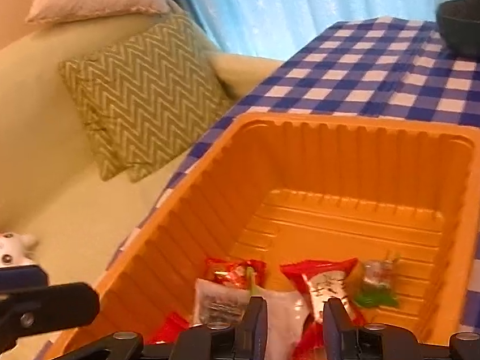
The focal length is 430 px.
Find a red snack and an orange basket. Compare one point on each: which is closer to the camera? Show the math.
Red snack: pixel (231, 273), depth ~ 29.6 cm
Orange basket: pixel (287, 186), depth ~ 38.0 cm
Depths: 29.6 < 38.0
Answer: red snack
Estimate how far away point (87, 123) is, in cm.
111.1
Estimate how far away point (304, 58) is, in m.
0.608
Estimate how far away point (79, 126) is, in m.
1.127
